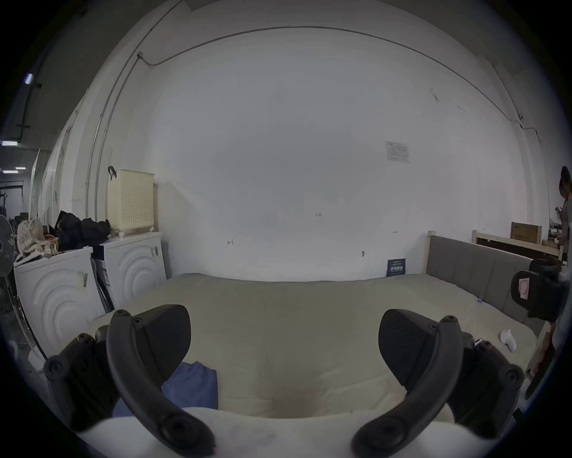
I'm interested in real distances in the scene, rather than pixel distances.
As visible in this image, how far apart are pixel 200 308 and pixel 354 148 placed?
1.420 m

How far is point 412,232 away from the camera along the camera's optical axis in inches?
44.23

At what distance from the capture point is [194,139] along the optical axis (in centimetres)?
114.4

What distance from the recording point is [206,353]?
440 millimetres

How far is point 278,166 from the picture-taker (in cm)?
113.7

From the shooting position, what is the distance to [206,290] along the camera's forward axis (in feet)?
3.113

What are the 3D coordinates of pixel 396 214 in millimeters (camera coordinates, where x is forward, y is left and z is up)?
(1122, -849, 114)

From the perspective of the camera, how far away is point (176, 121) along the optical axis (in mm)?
1129

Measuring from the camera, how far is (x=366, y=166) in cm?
110.3

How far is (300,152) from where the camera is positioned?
1.119m

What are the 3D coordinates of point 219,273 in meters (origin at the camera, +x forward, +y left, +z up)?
(1.238, 0.527, -0.348)

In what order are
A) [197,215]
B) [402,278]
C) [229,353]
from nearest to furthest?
[229,353], [402,278], [197,215]

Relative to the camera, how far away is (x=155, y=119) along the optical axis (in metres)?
1.135

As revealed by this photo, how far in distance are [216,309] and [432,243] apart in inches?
60.92

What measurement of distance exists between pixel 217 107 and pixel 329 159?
40.81 inches

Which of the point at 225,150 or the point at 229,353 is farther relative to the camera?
the point at 225,150

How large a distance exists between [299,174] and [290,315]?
2.926 ft

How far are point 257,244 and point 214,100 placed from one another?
1.295m

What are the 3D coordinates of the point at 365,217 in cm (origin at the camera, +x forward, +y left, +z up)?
(113.9, -57.7, 9.1)

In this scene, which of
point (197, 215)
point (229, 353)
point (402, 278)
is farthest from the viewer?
point (197, 215)

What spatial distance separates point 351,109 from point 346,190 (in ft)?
2.252
